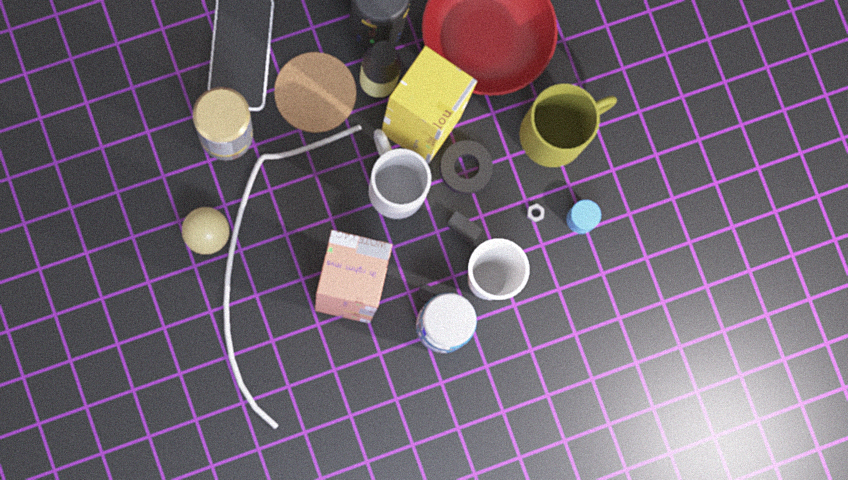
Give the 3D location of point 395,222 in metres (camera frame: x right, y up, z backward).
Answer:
(-0.035, 0.022, -1.980)

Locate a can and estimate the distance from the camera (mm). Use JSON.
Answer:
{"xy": [223, 123], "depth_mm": 1857}

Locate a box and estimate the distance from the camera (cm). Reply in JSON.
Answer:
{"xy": [427, 104], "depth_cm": 179.5}

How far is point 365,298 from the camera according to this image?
1744mm

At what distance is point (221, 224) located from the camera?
1.915m

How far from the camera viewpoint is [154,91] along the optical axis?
197.9 centimetres

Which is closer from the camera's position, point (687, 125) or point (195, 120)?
point (195, 120)

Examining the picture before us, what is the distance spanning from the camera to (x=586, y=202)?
6.438 feet

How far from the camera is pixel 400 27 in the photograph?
6.378ft

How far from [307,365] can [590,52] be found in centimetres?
53.4

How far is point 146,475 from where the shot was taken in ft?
6.285

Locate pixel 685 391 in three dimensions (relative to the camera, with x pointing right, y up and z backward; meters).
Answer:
(0.325, -0.188, -1.979)

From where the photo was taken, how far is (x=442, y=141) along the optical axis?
196.8 centimetres

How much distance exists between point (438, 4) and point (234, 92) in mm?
300

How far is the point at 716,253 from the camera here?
2.005 m

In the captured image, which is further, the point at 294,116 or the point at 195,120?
the point at 294,116

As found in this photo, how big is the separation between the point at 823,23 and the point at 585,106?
0.355 m

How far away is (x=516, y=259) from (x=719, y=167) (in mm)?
312
